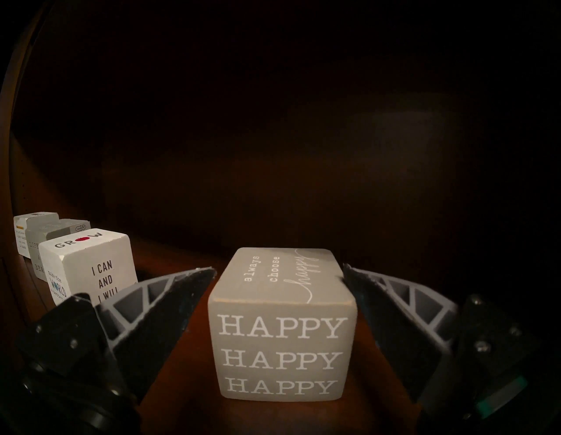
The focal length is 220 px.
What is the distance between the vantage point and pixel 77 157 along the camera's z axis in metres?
0.512

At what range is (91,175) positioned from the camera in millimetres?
559

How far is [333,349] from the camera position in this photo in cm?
9.9

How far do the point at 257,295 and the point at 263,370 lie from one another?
0.043m

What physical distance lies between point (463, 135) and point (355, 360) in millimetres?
257

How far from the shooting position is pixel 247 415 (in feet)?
0.338

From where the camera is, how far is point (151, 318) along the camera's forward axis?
0.215 ft

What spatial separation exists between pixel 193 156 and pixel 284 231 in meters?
0.229

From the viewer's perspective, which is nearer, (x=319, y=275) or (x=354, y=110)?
(x=319, y=275)

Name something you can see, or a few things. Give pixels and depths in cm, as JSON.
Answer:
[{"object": "grey HAPPY cube", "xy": [280, 340], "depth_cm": 9.7}]

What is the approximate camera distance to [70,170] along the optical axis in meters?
0.499

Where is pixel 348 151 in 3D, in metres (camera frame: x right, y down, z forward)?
(0.092, -0.080, 0.270)

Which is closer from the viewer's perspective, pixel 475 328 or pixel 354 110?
pixel 475 328

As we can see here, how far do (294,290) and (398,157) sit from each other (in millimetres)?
224

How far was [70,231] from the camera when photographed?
0.803 ft

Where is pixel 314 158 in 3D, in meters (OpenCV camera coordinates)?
(0.051, -0.077, 0.293)

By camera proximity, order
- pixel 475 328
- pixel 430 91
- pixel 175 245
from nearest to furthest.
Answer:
1. pixel 475 328
2. pixel 430 91
3. pixel 175 245

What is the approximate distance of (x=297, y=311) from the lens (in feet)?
0.306
